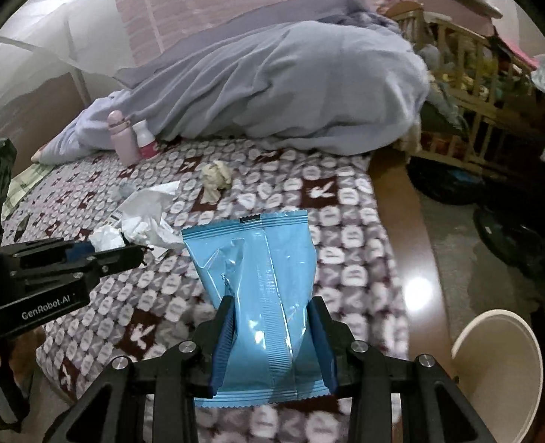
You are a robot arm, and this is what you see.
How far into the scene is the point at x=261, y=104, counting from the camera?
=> Around 32.2 centimeters
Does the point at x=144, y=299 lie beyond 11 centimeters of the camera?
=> Yes
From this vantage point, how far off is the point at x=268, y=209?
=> Around 29.0 centimeters
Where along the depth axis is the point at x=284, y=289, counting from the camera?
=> Around 11.4 centimeters
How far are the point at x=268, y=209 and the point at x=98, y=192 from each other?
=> Around 46.7 centimeters
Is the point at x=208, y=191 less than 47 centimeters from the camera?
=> Yes
